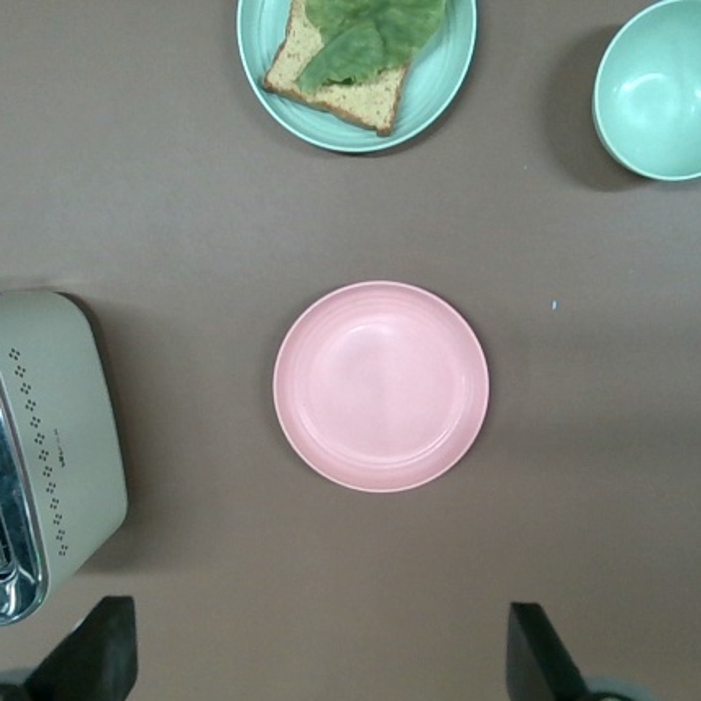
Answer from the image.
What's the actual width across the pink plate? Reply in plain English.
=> 20.1 centimetres wide.
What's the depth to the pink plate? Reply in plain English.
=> Its depth is about 60.4 centimetres.
